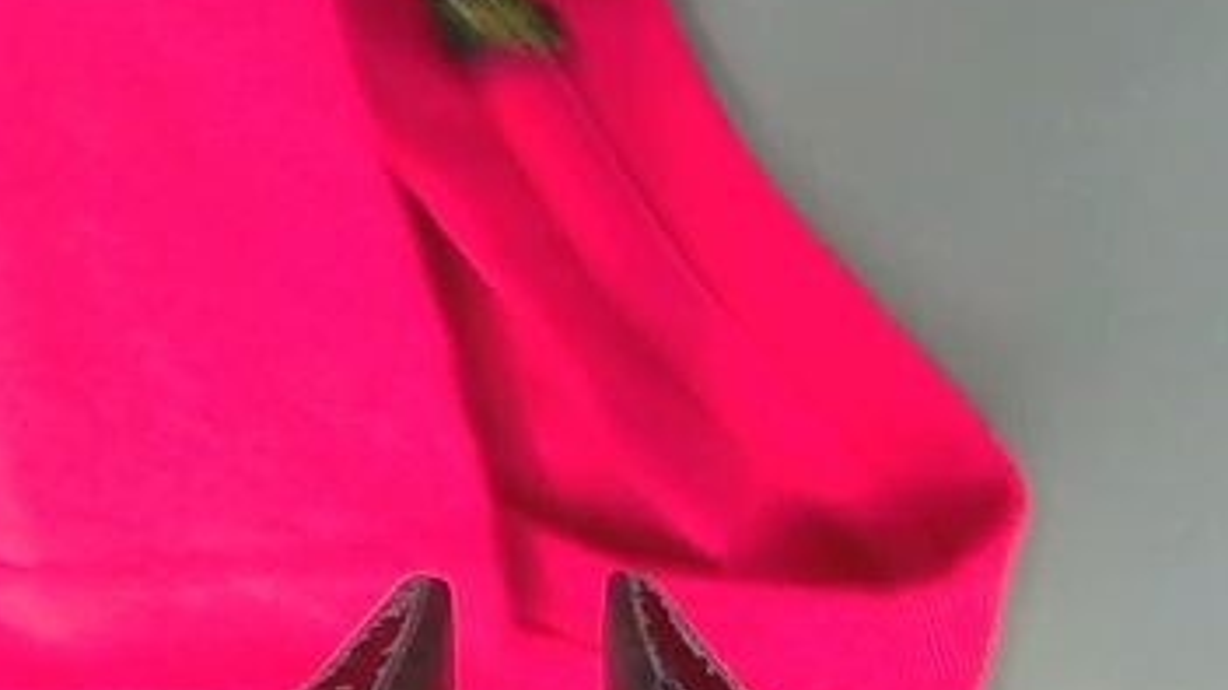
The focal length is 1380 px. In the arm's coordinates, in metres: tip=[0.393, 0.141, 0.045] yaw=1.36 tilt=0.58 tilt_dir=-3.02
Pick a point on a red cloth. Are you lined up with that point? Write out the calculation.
Red cloth: at (5, 274)
Going straight down, the gripper lands at: (571, 505)
Gap right in the picture: about -0.074 m
Gap up in the picture: about 0.026 m
Picture right, in the arm's axes = (cos(yaw), sin(yaw)) = (cos(1.36), sin(1.36)) = (0.209, 0.978)
Picture up, in the arm's axes = (-sin(yaw), cos(yaw)) = (-0.978, 0.209)
Move = gap right * picture right + gap up * picture up = -0.074 * (0.209, 0.978) + 0.026 * (-0.978, 0.209) = (-0.041, -0.067) m
Target = tip + move = (0.393, 0.141) + (-0.041, -0.067) = (0.352, 0.074) m
Length of the move = sqrt((-0.041)^2 + (-0.067)^2) = 0.079 m
Lined up (within 0.02 m)? 0.079 >= 0.02, so no
